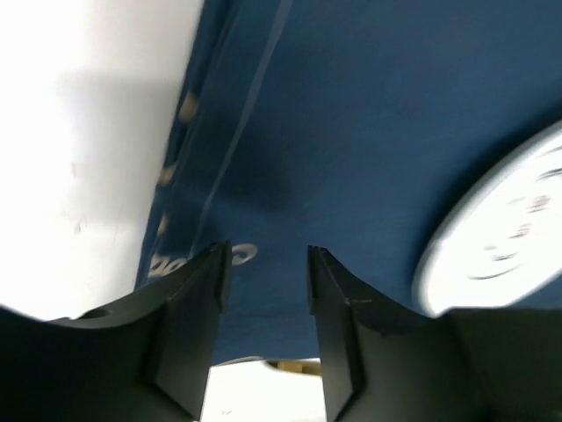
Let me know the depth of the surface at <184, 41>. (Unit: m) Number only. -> 0.105
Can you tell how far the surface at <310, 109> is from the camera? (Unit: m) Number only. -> 0.131
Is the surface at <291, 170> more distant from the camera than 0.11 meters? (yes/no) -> Yes
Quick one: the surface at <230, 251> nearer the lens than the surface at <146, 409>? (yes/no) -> No
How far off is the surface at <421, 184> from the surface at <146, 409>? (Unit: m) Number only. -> 0.155
